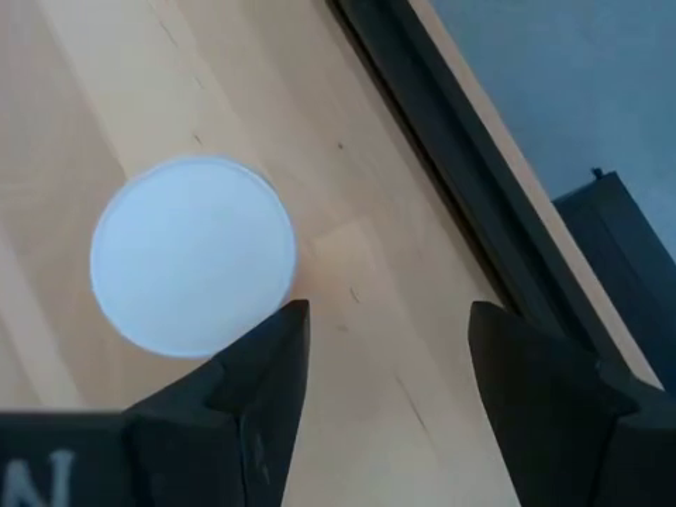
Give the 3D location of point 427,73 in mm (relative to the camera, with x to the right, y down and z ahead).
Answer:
(32, -64, 163)

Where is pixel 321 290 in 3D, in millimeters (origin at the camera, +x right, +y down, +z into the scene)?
(-6, 14, 168)

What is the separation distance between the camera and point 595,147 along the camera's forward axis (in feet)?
2.38

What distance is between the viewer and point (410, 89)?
163 mm

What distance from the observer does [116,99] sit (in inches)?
6.87

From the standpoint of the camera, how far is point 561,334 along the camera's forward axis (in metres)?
0.15

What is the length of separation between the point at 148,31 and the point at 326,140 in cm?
8.2

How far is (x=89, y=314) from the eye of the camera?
0.536 ft

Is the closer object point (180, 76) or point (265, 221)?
point (265, 221)

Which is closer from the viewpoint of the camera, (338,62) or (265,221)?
(265,221)

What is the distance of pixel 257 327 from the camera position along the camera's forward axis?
0.09m

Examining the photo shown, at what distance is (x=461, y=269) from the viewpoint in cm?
17.1

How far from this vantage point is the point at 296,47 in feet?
0.59

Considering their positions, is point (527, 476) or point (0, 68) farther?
point (0, 68)

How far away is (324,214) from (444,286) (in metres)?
0.05

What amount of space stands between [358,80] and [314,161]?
3.7 cm

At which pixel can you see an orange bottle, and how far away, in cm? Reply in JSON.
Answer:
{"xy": [193, 255], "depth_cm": 10.1}

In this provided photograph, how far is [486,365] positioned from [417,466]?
0.08m
